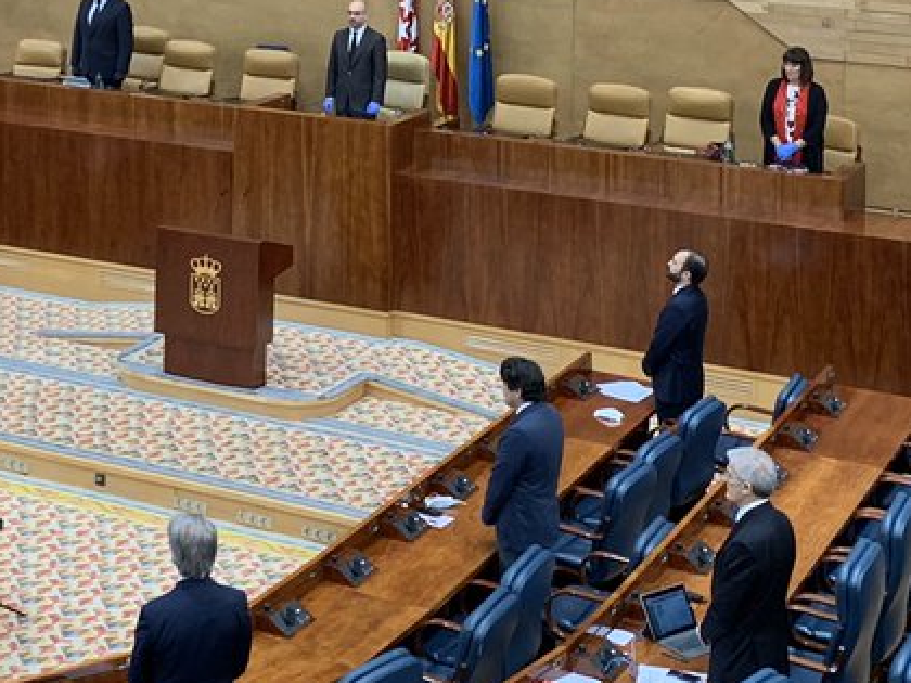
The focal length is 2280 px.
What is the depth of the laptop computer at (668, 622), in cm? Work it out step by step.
Edge pixels: (668, 585), (687, 661)
True size ≈ 27.8 cm
Size in the image = sqrt((687 - 668)^2 + (661 - 585)^2) = 78 px
Distance = focal length * true size / size in the image = 2280 * 27.8 / 78 = 812.6 cm
